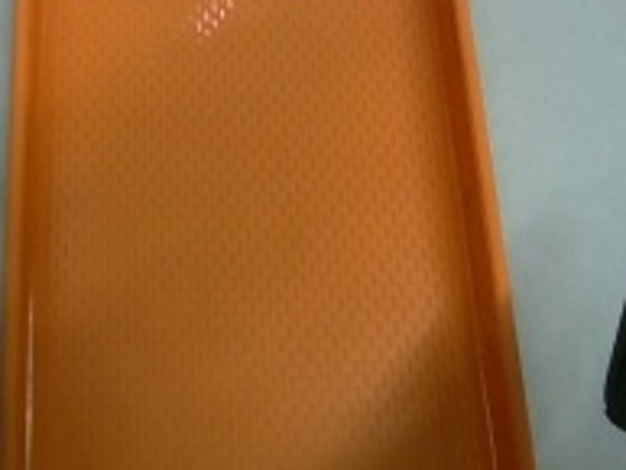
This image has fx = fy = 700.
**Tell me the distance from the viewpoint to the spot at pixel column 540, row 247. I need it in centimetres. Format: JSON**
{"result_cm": 12.5}

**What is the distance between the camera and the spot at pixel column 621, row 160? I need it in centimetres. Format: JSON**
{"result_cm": 13.2}

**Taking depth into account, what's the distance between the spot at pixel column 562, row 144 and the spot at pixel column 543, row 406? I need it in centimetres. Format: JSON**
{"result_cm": 4.6}

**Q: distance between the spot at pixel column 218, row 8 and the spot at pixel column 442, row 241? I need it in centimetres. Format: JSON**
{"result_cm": 5.7}

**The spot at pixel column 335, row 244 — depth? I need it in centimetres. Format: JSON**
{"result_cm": 11.8}

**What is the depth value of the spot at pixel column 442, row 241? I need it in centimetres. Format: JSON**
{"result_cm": 12.1}

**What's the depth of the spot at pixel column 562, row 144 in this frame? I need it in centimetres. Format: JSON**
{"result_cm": 13.1}

